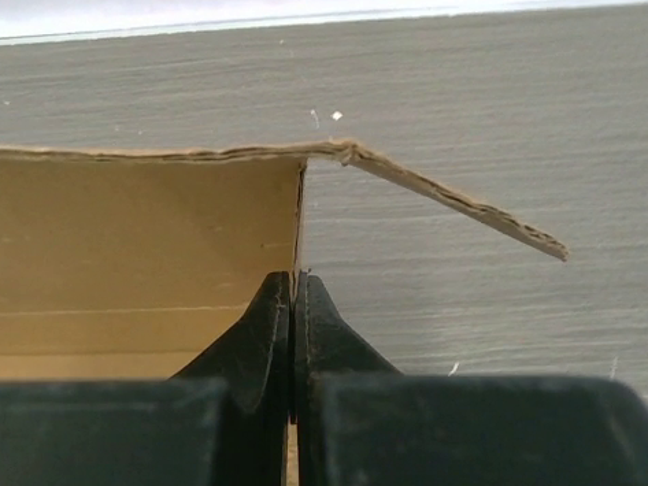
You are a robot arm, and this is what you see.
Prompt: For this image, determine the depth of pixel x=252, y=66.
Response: around 17.6 inches

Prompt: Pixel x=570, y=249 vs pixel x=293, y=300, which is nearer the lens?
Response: pixel x=293, y=300

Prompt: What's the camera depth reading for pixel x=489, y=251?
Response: around 14.4 inches

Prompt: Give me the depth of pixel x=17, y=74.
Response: around 17.9 inches

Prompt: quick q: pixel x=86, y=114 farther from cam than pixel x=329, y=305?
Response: yep

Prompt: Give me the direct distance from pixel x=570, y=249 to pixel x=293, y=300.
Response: around 11.7 inches

